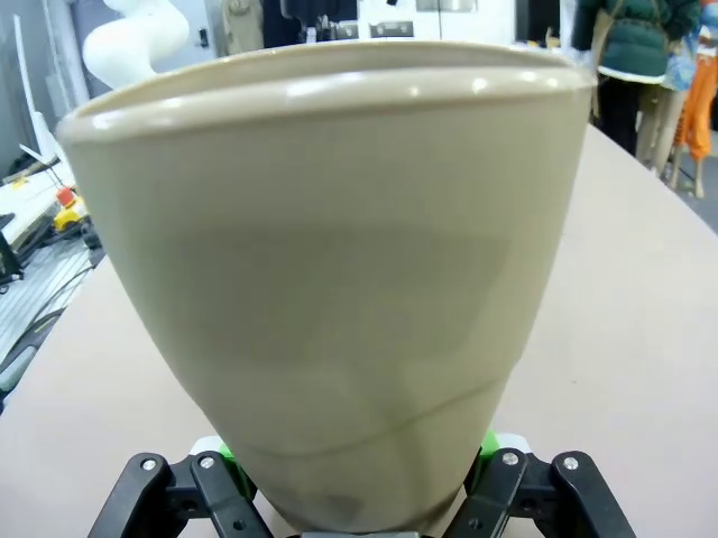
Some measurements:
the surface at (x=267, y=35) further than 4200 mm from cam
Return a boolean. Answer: False
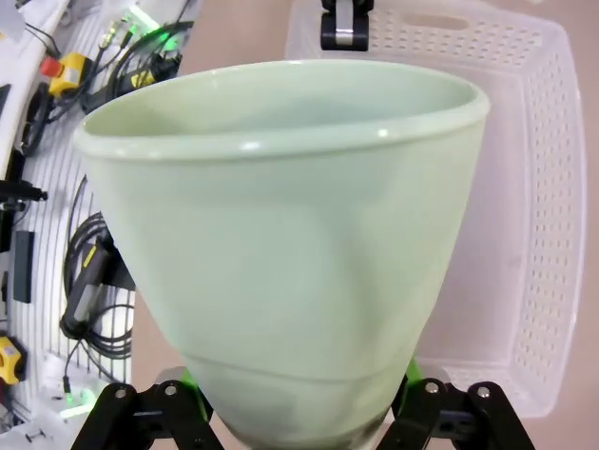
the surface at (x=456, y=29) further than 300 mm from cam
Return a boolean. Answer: False
